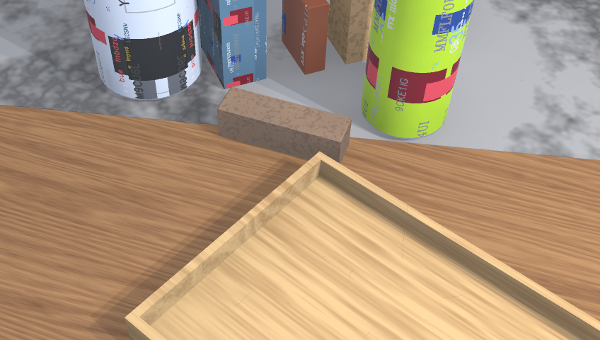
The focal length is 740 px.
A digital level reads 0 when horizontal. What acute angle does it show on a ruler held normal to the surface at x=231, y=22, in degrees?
0°
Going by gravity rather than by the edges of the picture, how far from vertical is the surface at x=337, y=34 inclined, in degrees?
0°
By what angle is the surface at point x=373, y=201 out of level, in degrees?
90°
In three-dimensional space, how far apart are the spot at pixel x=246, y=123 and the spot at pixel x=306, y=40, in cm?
7.5 centimetres
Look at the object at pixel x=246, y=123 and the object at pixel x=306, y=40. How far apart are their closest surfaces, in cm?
5.1 centimetres
